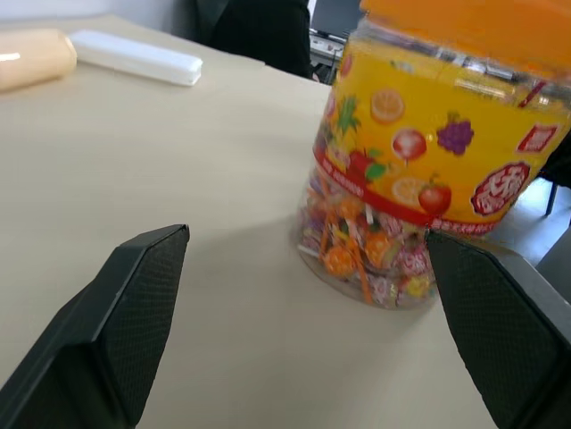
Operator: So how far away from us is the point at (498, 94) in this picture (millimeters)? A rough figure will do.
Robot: 121 mm
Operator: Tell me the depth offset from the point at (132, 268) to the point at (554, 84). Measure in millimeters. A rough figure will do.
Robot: 55 mm
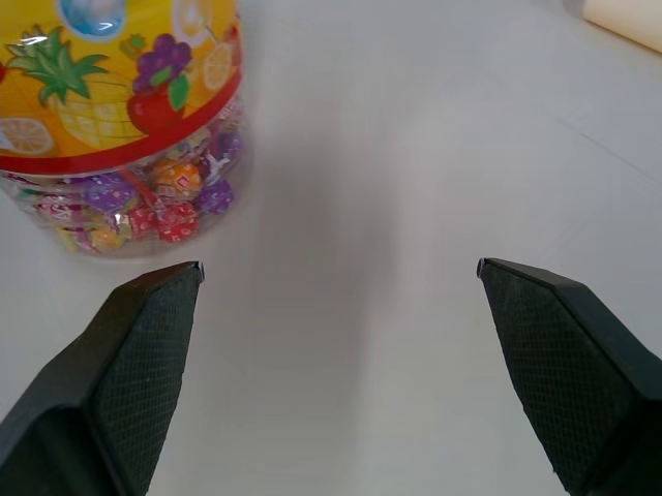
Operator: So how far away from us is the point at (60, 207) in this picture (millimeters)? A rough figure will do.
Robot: 175 mm
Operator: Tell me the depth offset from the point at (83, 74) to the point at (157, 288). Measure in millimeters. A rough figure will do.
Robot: -45 mm
